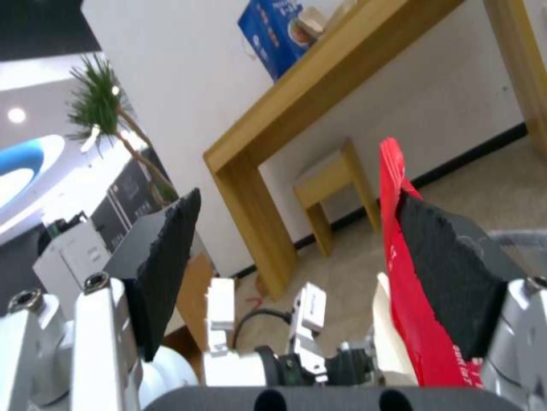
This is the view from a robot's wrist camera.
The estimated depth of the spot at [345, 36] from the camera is 107.0 cm.
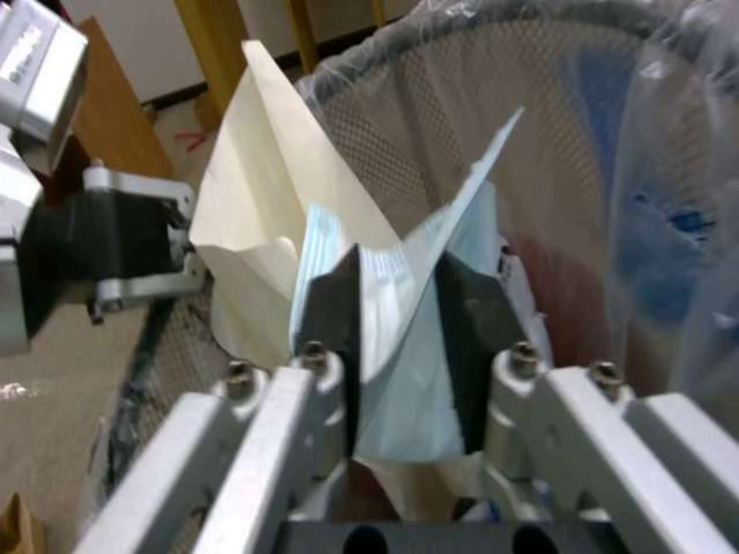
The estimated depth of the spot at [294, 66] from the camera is 174.4 cm.
